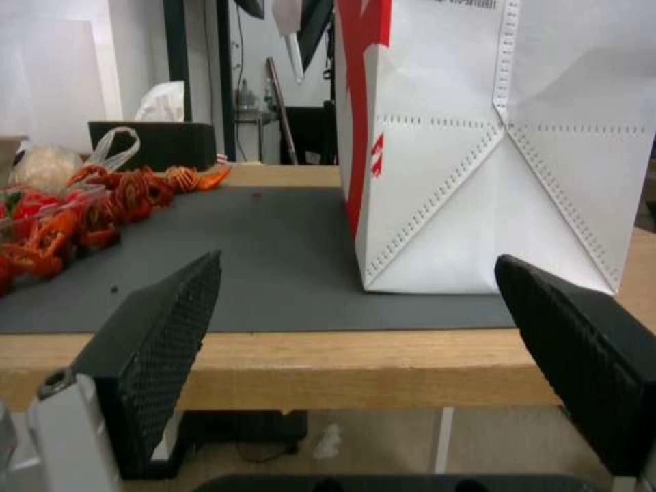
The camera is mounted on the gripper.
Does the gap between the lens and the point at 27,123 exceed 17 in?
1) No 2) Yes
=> 2) Yes
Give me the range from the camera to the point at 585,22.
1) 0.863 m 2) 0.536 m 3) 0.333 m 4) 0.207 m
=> 4) 0.207 m
